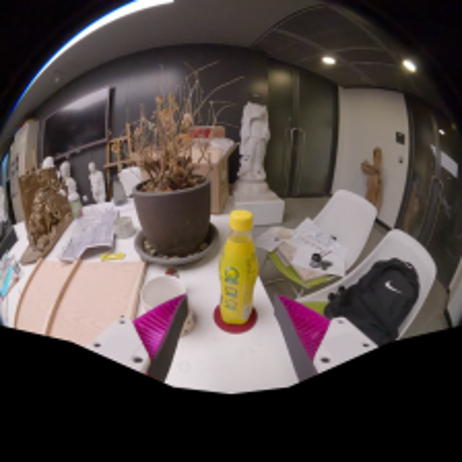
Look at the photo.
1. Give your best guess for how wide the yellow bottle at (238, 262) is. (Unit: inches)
2.1 inches
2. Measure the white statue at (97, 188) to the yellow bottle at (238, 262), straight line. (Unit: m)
2.568 meters
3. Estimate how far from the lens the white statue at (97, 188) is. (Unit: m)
1.921 meters
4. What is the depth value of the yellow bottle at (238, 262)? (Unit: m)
0.243 meters
